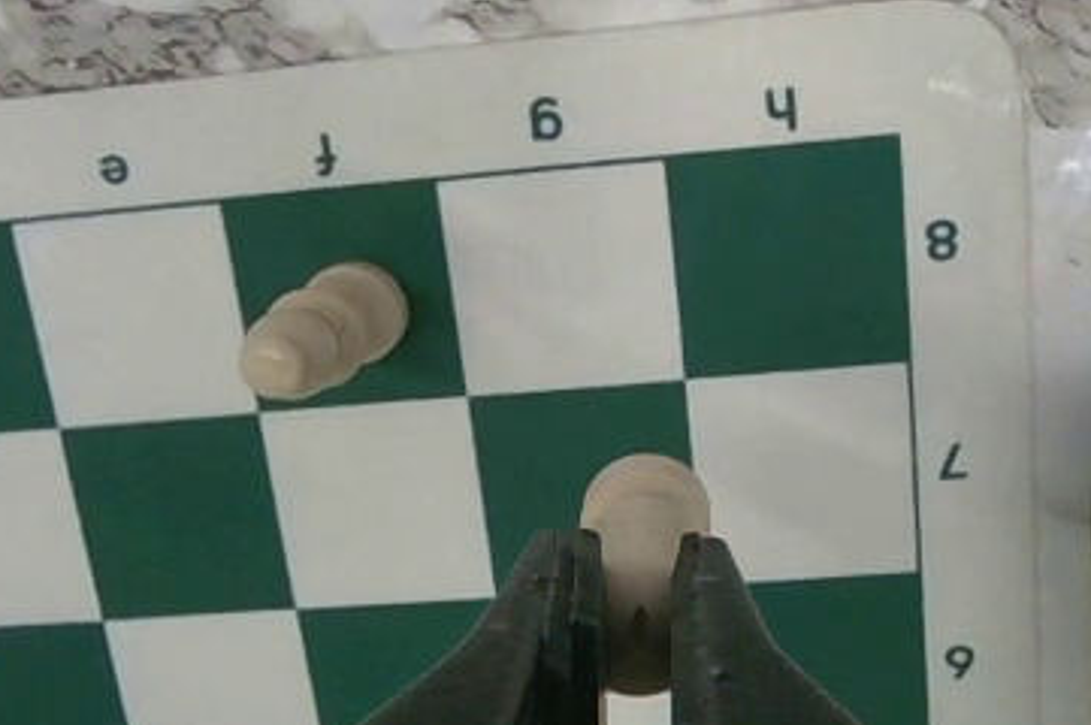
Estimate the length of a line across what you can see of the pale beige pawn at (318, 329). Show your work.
Physical span ≈ 1.5 cm
Edge pixels: (294, 292), (349, 375)
Span in pixels = √((349 − 294)² + (375 − 292)²) = 100 px
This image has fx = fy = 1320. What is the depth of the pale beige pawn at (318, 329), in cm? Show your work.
Distance from the camera = focal length × physical span / span in pixels = 1320 × 1.5 / 100 = 19.8 cm
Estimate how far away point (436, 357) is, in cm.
22.2
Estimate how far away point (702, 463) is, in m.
0.223
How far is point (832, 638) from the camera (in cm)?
23.0
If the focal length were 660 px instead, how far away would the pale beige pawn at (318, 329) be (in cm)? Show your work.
Distance from the camera = focal length × physical span / span in pixels = 660 × 1.5 / 100 = 9.9 cm
